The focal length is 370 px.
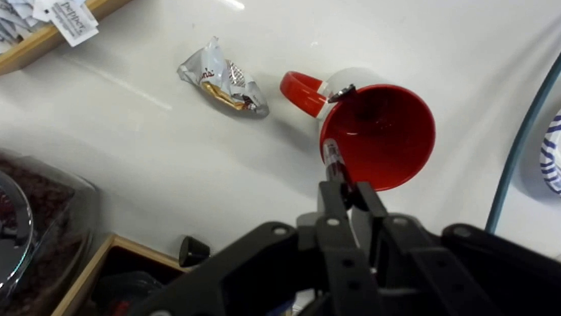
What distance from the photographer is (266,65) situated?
0.377 metres

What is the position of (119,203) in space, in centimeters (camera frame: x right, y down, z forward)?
(-19.4, 5.5, 44.5)

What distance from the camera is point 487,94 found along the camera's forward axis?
0.388 m

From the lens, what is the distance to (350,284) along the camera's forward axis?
0.290 feet

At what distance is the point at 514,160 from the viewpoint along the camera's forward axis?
34.5 centimetres

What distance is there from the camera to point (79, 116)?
401mm

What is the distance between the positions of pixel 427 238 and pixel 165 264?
403 mm

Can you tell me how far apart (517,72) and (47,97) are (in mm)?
484

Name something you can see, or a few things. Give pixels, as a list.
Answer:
- marker (333, 156)

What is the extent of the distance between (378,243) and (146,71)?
0.324 meters

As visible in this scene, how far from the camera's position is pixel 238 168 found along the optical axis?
42.6 cm

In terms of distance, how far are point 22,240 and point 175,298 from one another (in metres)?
0.320

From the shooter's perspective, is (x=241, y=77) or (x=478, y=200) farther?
(x=478, y=200)

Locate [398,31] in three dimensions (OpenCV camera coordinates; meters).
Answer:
(0.113, -0.121, 0.363)

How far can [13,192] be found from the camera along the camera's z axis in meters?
0.330

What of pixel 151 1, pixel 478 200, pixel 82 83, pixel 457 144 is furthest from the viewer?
pixel 478 200

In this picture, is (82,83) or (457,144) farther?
(457,144)

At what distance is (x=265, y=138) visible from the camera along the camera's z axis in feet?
1.345
